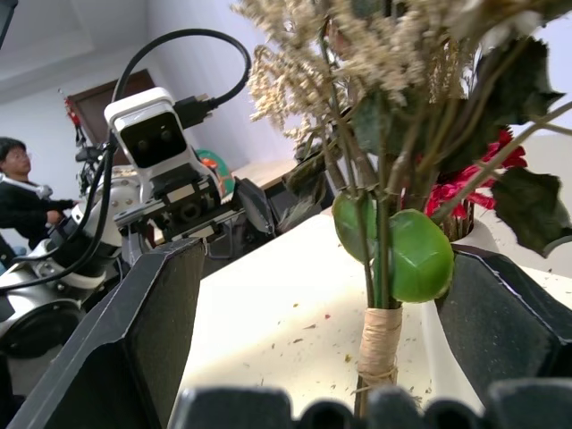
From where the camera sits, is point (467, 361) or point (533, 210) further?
point (533, 210)

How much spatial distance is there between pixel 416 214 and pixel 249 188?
165mm

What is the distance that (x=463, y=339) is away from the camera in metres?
0.084

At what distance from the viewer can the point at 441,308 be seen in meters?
0.092

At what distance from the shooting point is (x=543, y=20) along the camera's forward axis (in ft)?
0.285

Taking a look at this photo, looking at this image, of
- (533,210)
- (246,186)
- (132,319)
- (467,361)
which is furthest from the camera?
(246,186)

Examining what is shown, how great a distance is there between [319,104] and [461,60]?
39mm

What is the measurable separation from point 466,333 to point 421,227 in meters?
0.028

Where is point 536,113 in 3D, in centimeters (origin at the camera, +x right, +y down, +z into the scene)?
(7.7, -3.0, 10.5)

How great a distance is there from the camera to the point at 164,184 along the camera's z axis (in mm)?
255

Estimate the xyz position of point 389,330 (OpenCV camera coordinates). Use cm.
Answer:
(3.2, 3.4, 10.4)

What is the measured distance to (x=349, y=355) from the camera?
0.371 m

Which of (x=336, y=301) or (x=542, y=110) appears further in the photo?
(x=336, y=301)

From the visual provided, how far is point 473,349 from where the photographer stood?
0.263 ft

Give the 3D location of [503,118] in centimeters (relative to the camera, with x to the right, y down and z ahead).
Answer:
(6.8, -2.9, 10.7)

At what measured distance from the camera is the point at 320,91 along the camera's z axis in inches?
4.04

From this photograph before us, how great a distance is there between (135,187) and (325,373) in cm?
26.3

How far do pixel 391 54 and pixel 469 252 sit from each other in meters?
0.053

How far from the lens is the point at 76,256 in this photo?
1.095 ft

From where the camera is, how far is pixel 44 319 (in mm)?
326

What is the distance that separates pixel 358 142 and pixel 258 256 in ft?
2.162

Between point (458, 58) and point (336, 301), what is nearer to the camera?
point (458, 58)

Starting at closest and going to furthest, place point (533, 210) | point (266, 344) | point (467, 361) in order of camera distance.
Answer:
point (467, 361)
point (533, 210)
point (266, 344)
